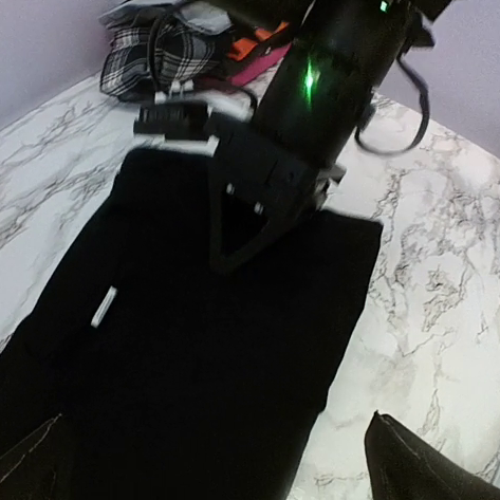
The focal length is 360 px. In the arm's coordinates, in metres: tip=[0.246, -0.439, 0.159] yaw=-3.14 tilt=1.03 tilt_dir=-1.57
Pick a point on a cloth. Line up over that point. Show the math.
Cloth: pixel (189, 357)
Where the gripper would land: (221, 460)
Error right in the image ≈ -0.022 m
Error up in the image ≈ 0.074 m
Image right, in the arm's axes = (cos(yaw), sin(yaw)) = (cos(-3.14), sin(-3.14)) = (-1.000, -0.002)
Image up, in the arm's axes = (-sin(yaw), cos(yaw)) = (0.002, -1.000)
Move = error right · image right + error up · image up = -0.022 · (-1.000, -0.002) + 0.074 · (0.002, -1.000) = (0.022, -0.074) m
Target = tip + move = (0.246, -0.439) + (0.022, -0.074) = (0.268, -0.513) m
Length of the move = √(0.022² + (-0.074)²) = 0.077 m
Lined up already (within 0.02 m)? 0.077 ≥ 0.02, so no
